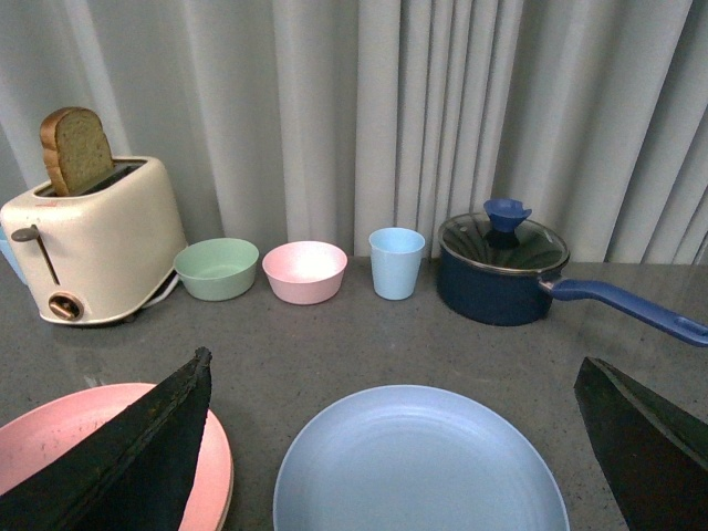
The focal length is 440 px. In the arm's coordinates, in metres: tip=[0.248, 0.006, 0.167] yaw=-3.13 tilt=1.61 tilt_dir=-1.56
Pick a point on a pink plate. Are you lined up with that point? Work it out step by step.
Pink plate: at (45, 431)
Going straight down, the gripper lands: below the picture
Gap right in the picture ≈ -0.289 m
Gap up in the picture ≈ 0.197 m
Picture right, in the arm's axes = (cos(yaw), sin(yaw)) = (cos(-3.13), sin(-3.13)) = (-1.000, -0.012)
Picture up, in the arm's axes = (-sin(yaw), cos(yaw)) = (0.012, -1.000)
Move = gap right × picture right + gap up × picture up = -0.289 × (-1.000, -0.012) + 0.197 × (0.012, -1.000) = (0.291, -0.194) m
Goal = tip + move = (0.248, 0.006) + (0.291, -0.194) = (0.539, -0.188) m
Length of the move = √(0.291² + (-0.194)²) = 0.350 m
Lined up (within 0.02 m)? 0.350 ≥ 0.02, so no
